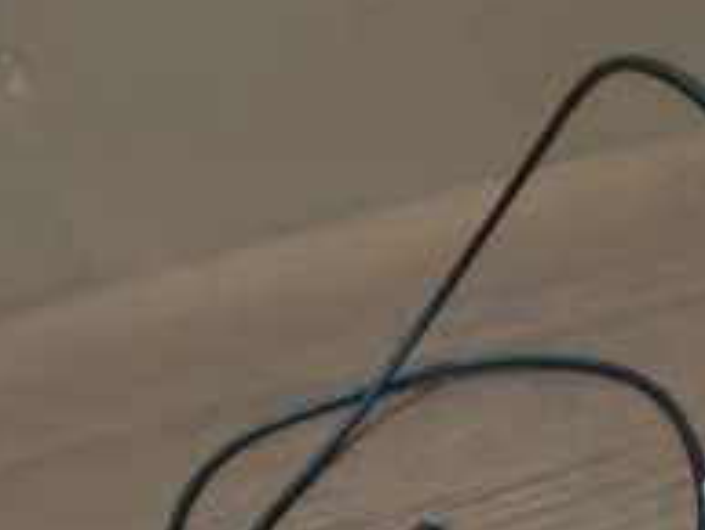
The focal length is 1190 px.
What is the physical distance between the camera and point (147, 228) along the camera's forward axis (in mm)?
650

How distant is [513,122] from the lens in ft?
2.043

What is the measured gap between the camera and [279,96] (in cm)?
62.0

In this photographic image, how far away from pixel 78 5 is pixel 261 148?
0.110 metres

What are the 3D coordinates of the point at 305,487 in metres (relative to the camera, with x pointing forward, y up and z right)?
(0.435, -0.081, -0.015)

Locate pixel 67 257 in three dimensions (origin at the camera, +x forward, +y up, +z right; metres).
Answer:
(0.658, 0.003, -0.147)

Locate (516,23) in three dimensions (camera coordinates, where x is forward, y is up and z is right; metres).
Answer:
(0.602, 0.122, 0.085)

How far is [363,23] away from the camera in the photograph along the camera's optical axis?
0.603 m

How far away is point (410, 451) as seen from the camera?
436 millimetres

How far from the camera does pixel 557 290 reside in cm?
50.7

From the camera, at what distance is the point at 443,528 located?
1.286 feet

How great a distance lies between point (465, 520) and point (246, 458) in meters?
0.108

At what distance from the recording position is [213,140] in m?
0.630

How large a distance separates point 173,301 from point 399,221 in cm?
12.0

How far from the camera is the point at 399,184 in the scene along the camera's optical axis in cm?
63.7
